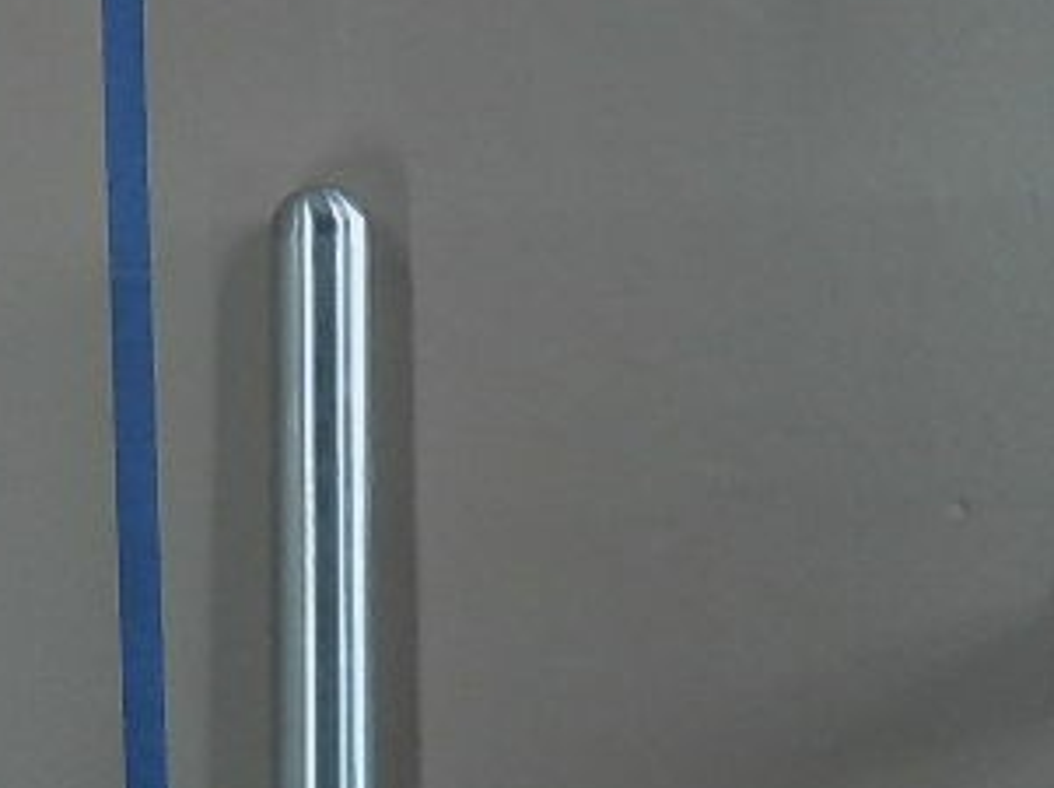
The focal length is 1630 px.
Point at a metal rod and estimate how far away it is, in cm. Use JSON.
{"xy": [323, 628], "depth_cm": 37.4}
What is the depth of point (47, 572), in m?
0.38
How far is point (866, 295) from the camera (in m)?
0.41
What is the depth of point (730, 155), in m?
0.40
